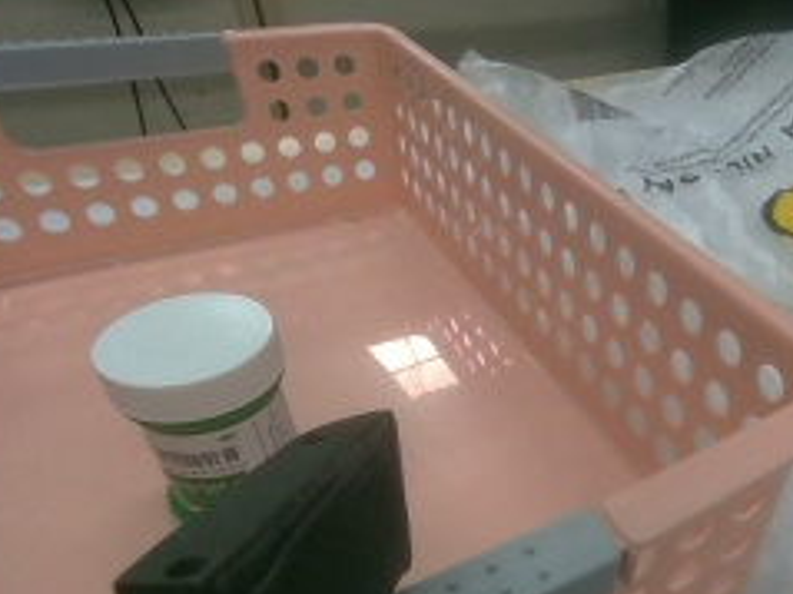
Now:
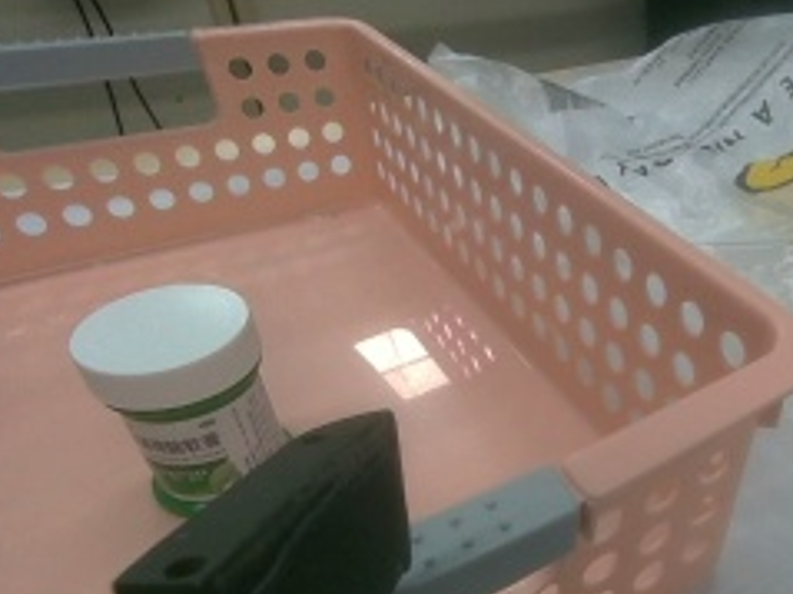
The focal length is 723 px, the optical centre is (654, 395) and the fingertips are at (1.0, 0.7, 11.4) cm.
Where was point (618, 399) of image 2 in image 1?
[645, 424]
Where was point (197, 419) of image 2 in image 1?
[218, 433]
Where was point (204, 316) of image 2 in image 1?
[228, 328]
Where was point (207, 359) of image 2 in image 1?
[231, 372]
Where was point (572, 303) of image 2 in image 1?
[600, 323]
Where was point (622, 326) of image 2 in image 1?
[652, 350]
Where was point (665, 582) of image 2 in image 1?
out of view
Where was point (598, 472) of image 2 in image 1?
[640, 517]
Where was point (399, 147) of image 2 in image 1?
[426, 154]
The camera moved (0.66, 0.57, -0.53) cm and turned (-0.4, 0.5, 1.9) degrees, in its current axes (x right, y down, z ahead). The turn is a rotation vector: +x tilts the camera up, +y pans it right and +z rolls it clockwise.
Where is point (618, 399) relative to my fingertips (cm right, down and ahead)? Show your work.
Same point in image 1: (645, 424)
Lens distortion: small
With the camera's turn undone = (645, 424) rotated by (0.4, -0.5, -1.9) degrees = (640, 419)
Parallax in x = 640 - 618 = 22 px
Pixels from centre = 640 - 654 = -14 px
Depth = (focal length * move right - pixels from centre * move ahead) / parallax = (723 * 0.66 - (-14) * (-0.53)) / 22 = (477.18 - 7.42) / 22 = 469.76 / 22 = 21.4 cm
Right of the camera = (x - centre x) * depth / focal length = (618 - 654) * 21.4 / 723 = -1.1 cm
Down from the camera = (y - centre y) * depth / focal length = (399 - 395) * 21.4 / 723 = 0.1 cm
From the fingertips = (right, down, depth) - fingertips = (-1.1, 0.1, 21.4) - (1.0, 0.7, 11.4) = (-2.1, -0.6, 10.0) cm
Between the fingers? no
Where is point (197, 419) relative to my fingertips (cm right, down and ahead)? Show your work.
Same point in image 1: (218, 433)
Lens distortion: small
With the camera's turn undone = (218, 433) rotated by (0.4, -0.5, -1.9) degrees = (211, 443)
Parallax in y = 443 - 419 = 24 px
Pixels from centre = 443 - 395 = 48 px
Depth = (focal length * move down - pixels from centre * move ahead) / parallax = (723 * 0.57 - 48 * (-0.53)) / 24 = (412.11 - (-25.44)) / 24 = 437.55 / 24 = 18.2 cm
Right of the camera = (x - centre x) * depth / focal length = (197 - 654) * 18.2 / 723 = -11.5 cm
Down from the camera = (y - centre y) * depth / focal length = (419 - 395) * 18.2 / 723 = 0.6 cm
From the fingertips = (right, down, depth) - fingertips = (-11.5, 0.6, 18.2) - (1.0, 0.7, 11.4) = (-12.5, -0.1, 6.8) cm
Between the fingers? no
